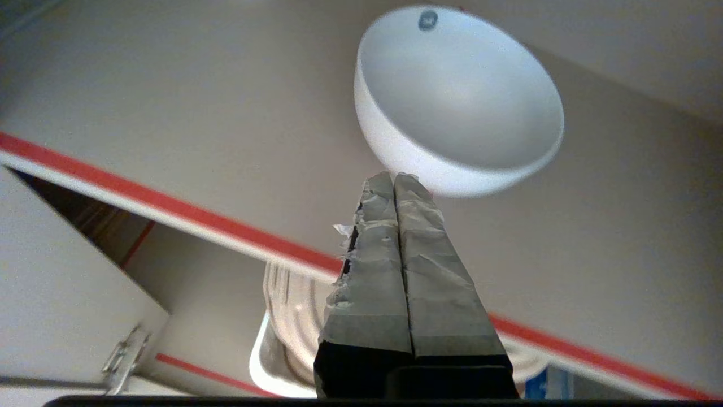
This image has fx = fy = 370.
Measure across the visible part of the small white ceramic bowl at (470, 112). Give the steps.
True size ~ 11.2 cm
Edges: (357, 55), (554, 154)
Apparent size = sqrt((554 - 357)**2 + (154 - 55)**2) = 220 px
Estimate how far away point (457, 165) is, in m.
0.171
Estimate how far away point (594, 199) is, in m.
0.263
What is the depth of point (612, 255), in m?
0.246
